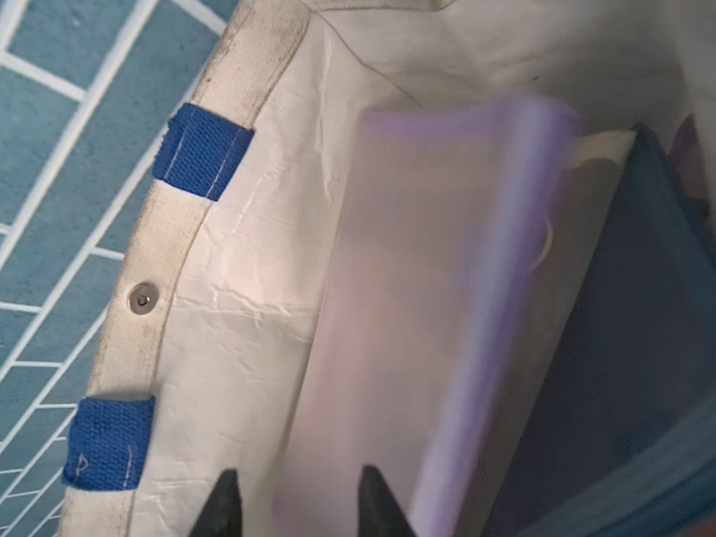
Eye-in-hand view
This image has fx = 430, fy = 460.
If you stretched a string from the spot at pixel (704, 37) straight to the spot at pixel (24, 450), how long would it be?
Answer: 525 mm.
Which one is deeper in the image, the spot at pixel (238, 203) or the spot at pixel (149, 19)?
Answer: The spot at pixel (238, 203).
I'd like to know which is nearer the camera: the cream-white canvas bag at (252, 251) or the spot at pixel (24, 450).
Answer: The cream-white canvas bag at (252, 251).
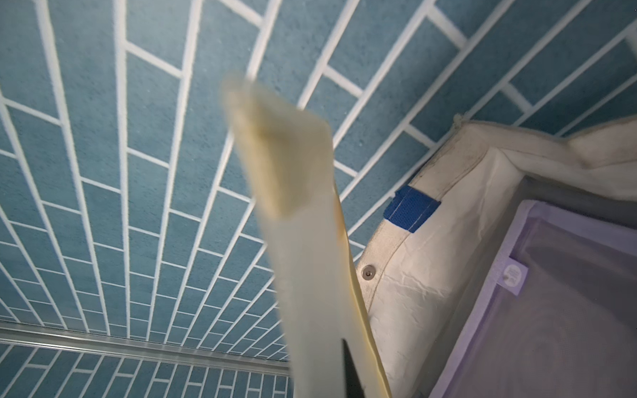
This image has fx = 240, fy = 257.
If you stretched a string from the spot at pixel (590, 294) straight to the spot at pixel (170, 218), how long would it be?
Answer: 374 mm.
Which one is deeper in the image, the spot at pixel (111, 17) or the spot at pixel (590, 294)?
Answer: The spot at pixel (111, 17).
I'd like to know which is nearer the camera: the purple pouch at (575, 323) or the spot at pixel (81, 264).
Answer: The purple pouch at (575, 323).
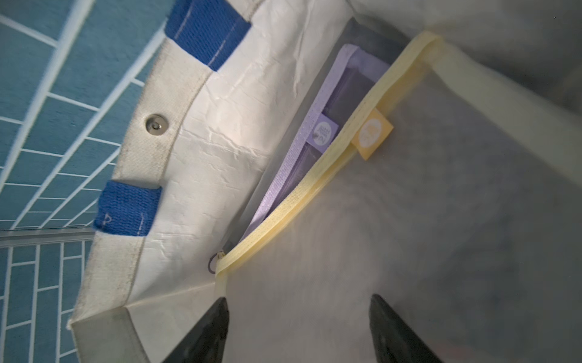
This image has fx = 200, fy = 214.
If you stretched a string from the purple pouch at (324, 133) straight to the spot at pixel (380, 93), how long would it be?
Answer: 41 mm.
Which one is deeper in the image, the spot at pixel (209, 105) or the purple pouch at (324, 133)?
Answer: The spot at pixel (209, 105).
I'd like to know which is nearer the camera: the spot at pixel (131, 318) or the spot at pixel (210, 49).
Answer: The spot at pixel (210, 49).
